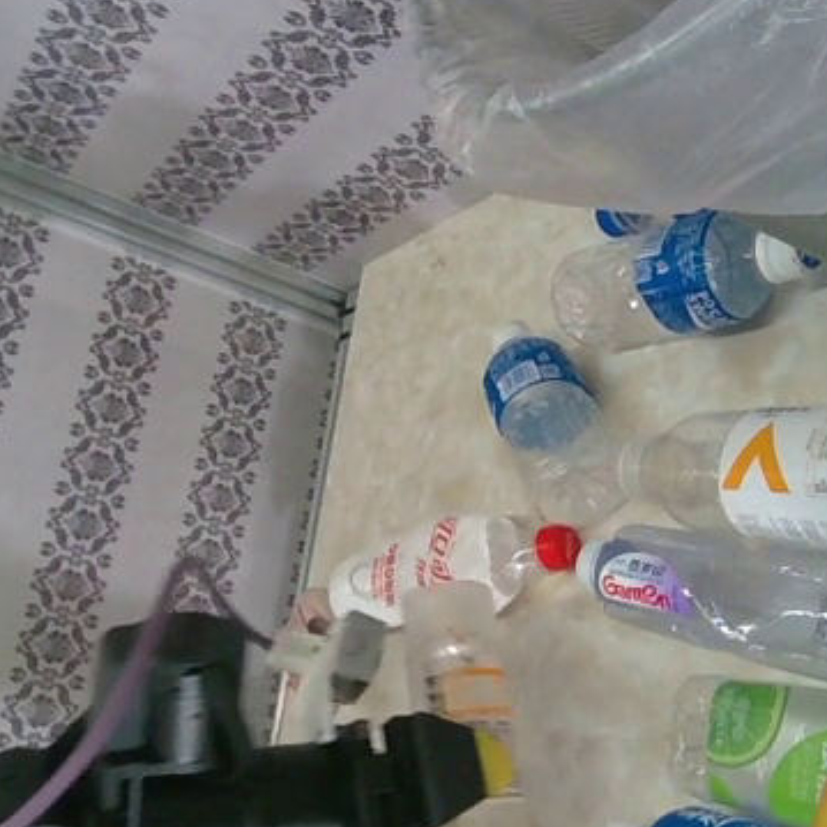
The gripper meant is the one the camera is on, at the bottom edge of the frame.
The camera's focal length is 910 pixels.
**Question:** What is the lateral distance, with direction, from the gripper tips to the white cap at <782, 263>?
**Answer:** 21.2cm to the right

**Question:** Is the gripper going to be short of the white cap at <782, 263> even after moving 30cm in the direction it points?
**Answer:** yep

